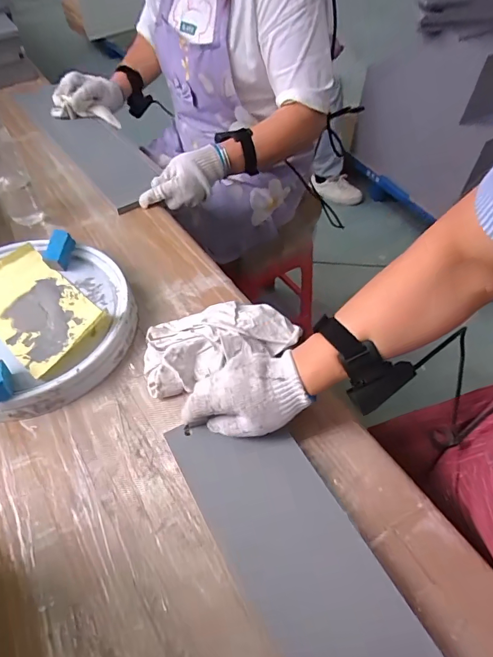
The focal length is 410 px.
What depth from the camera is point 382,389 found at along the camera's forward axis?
0.434 m

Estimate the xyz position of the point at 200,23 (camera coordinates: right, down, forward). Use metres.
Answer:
(-0.089, -0.553, 0.833)

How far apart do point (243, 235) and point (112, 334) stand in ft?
1.725

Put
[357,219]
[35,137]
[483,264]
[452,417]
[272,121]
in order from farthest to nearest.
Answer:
[357,219]
[35,137]
[272,121]
[452,417]
[483,264]

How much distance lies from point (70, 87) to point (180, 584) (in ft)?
3.439

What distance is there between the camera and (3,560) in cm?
38.7

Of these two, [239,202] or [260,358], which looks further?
[239,202]

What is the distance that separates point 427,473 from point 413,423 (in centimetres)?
7.3

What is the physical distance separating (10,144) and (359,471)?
2.329ft

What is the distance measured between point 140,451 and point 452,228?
0.379 m

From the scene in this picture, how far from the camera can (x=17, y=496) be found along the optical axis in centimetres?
42.5

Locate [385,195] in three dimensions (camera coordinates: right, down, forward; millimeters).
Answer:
(712, -668, 2284)

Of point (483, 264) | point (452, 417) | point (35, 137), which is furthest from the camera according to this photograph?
point (35, 137)

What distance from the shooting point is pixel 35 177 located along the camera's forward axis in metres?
0.831

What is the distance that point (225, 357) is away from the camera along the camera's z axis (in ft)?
1.686

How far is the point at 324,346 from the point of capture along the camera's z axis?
0.427 m

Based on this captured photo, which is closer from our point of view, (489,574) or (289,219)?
(489,574)

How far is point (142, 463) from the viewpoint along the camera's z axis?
44.9 centimetres

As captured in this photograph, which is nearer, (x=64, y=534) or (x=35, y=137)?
(x=64, y=534)

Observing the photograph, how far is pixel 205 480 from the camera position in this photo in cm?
44.2

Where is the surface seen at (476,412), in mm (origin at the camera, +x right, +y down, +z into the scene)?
(282, 107, 514)

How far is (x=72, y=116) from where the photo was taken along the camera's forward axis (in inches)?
39.11

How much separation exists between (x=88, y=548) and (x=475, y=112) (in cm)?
190.5
